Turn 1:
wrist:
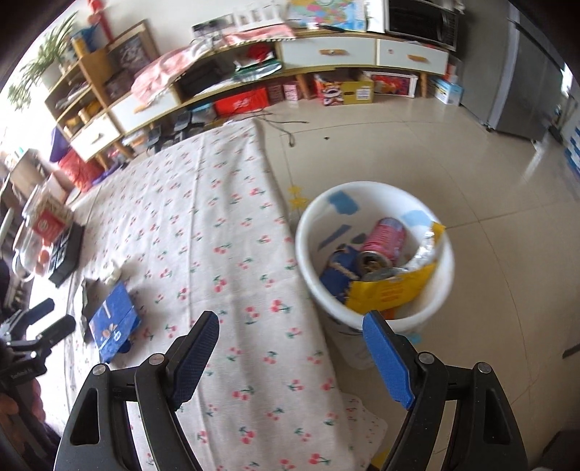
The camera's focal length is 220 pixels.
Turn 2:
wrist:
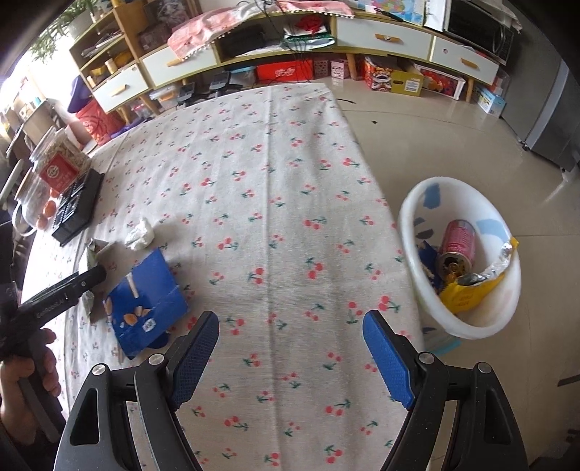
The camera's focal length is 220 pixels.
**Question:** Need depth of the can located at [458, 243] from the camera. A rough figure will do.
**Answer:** 21 centimetres

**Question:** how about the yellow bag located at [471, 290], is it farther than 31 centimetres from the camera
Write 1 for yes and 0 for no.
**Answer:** 0

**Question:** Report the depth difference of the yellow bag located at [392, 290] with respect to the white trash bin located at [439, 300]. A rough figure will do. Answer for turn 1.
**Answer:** 5 centimetres

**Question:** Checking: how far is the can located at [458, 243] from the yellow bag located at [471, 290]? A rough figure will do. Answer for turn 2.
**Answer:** 6 centimetres

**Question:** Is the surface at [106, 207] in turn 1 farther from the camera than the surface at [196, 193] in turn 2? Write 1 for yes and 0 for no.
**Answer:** 1

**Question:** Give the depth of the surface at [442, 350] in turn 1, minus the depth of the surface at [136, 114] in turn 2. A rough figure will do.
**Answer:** -52 centimetres

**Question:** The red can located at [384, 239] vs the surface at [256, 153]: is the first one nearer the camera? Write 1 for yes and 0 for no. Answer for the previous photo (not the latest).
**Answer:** 1

